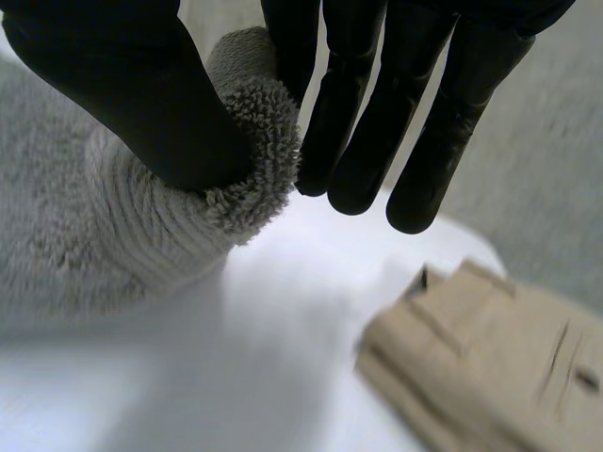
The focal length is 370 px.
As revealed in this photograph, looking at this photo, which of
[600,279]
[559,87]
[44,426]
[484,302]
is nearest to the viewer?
[44,426]

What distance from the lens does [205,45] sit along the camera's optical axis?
2.090 ft

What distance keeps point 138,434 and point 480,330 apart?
236 millimetres

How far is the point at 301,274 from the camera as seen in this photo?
0.34 m

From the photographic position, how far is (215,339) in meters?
0.25

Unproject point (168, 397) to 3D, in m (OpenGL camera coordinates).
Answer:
(-0.071, -0.096, -0.202)

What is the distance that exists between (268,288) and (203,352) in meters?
0.09

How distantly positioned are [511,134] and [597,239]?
246 mm

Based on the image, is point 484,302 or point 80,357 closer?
point 80,357

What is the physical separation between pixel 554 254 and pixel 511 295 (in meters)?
0.41

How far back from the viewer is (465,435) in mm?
223

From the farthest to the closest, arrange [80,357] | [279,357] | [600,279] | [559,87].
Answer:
[600,279] > [559,87] > [279,357] > [80,357]

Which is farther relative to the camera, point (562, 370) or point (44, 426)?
point (562, 370)

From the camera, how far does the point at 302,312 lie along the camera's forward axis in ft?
0.99

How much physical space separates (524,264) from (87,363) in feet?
2.34

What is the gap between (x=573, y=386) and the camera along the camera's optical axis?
251mm

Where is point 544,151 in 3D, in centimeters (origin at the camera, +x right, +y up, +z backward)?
(39.5, 11.6, -59.1)

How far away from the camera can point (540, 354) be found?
0.889 feet

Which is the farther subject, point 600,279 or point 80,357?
point 600,279

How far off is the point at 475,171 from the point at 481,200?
0.05 metres

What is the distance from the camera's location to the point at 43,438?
6.49 inches

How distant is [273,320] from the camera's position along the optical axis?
11.07 inches

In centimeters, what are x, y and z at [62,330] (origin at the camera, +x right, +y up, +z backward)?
(-13.4, -6.1, -20.9)
